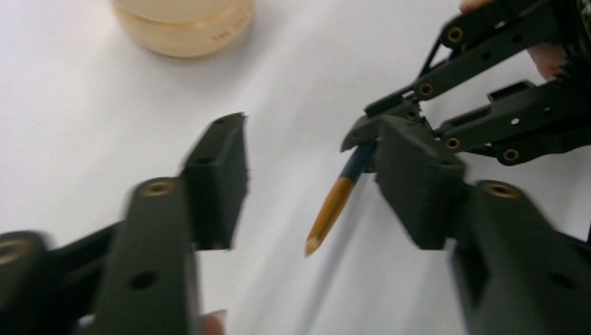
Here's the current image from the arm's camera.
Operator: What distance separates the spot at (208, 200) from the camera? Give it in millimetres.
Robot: 85 mm
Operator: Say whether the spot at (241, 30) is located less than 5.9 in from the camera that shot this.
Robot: no
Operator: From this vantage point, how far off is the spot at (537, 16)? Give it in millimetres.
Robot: 108 mm
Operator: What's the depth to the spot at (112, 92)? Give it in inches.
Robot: 8.4 in
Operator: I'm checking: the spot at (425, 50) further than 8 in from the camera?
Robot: yes
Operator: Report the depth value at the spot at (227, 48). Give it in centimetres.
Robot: 23.6 cm
